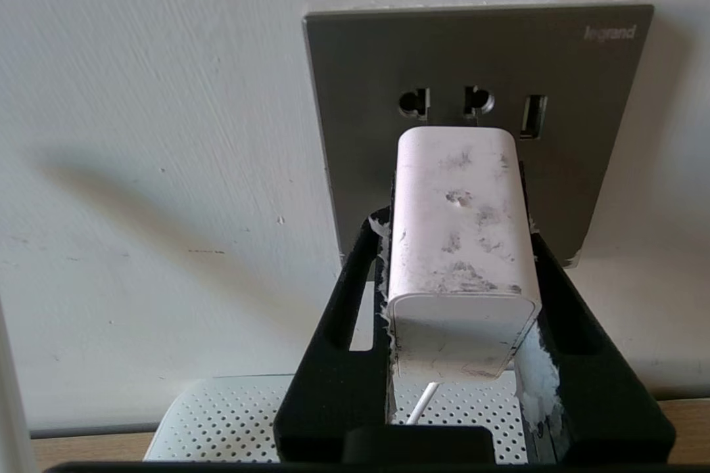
Prompt: quick one: x, y, z of the small white cube-shaped adapter from the camera in centimetres? axes x right, y forward, z up.
Response: (1.1, 8.7, -1.3)

